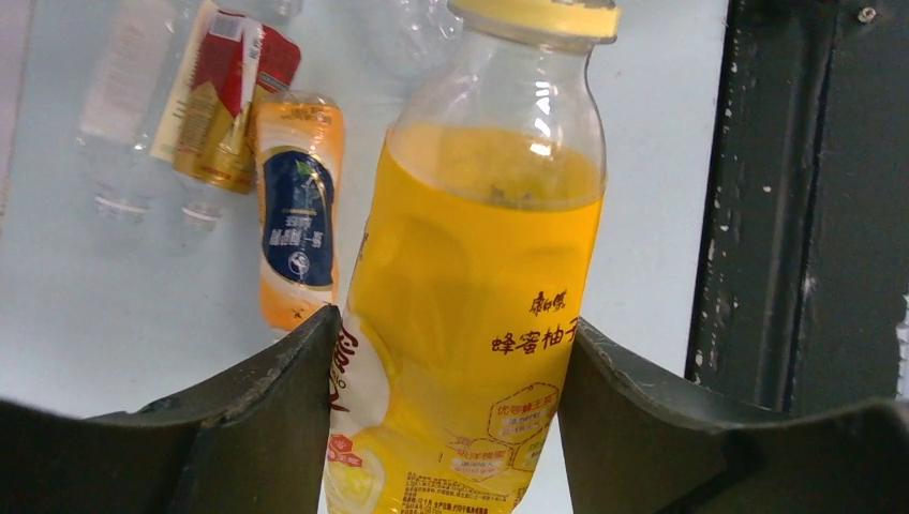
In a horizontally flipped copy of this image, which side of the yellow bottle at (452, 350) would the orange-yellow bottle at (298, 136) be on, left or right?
right
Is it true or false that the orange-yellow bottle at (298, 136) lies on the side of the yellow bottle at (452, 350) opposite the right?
true
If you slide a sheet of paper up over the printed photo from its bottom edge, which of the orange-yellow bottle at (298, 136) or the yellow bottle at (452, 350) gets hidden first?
the yellow bottle
